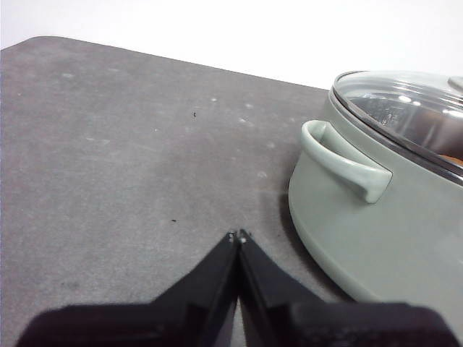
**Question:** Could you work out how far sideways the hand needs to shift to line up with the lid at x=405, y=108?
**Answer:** I'd say 17.3cm right.

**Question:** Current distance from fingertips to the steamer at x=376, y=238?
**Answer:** That's about 14.9cm.

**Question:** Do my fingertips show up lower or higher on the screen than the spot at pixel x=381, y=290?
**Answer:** In the photo, the fingertips appear higher than the spot at pixel x=381, y=290.

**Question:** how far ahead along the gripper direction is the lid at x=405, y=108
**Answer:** Something like 22.6cm.

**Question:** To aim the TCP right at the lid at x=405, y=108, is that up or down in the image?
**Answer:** Shift up, then it points at the lid at x=405, y=108.

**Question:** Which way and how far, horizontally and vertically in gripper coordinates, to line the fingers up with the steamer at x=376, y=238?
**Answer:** The sideways and vertical offset from the gripper's axis to the steamer at x=376, y=238 is 10.2cm right and 5.7cm down.

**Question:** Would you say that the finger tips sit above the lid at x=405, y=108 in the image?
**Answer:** No.

